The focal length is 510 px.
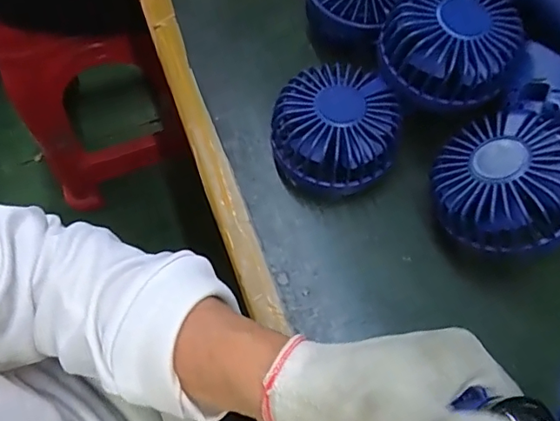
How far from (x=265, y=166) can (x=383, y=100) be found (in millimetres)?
93

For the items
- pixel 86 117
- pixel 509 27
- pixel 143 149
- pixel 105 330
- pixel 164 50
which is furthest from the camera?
pixel 86 117

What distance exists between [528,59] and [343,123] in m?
0.13

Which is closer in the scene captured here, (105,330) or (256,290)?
(105,330)

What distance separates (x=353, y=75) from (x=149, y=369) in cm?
22.4

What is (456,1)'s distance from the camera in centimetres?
32.1

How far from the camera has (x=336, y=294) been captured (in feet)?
1.07

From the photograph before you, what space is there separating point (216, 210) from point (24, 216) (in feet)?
0.39

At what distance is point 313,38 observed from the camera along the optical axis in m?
0.41

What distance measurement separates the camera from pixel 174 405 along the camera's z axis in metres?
0.28

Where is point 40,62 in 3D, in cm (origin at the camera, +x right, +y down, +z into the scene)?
(-39.1, -24.2, 83.3)

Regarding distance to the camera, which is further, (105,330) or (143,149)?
(143,149)

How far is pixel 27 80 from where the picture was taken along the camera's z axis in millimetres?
903

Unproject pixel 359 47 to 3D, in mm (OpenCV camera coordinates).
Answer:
(61, -125, 391)

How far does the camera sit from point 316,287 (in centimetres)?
32.9

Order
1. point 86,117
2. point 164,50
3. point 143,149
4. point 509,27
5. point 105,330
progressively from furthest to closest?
1. point 86,117
2. point 143,149
3. point 164,50
4. point 509,27
5. point 105,330

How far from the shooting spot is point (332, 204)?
357mm

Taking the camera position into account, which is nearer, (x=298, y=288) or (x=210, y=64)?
(x=298, y=288)

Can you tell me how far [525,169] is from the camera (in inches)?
11.15

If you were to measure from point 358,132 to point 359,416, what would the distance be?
0.19m

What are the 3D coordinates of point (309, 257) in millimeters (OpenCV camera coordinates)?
(19, 31, 339)

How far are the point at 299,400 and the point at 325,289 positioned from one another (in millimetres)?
115

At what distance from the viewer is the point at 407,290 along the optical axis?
12.77 inches
